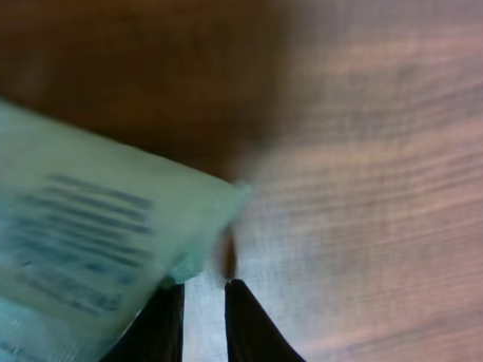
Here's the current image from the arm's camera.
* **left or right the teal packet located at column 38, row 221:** left
